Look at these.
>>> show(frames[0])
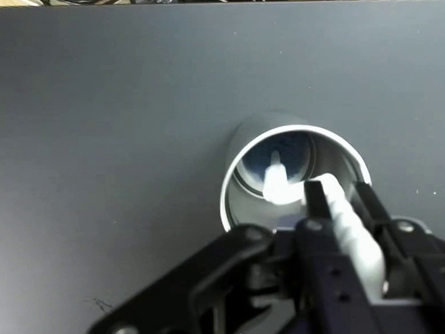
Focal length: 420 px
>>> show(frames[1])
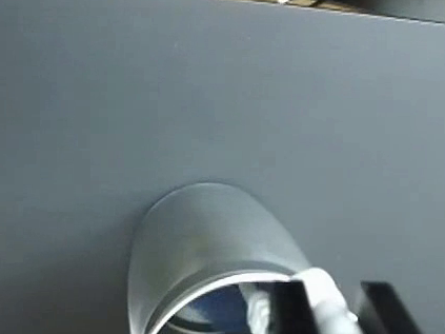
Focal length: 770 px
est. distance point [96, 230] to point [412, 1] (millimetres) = 901
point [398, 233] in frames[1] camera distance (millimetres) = 491
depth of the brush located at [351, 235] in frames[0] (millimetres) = 133
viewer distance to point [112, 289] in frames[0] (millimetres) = 492
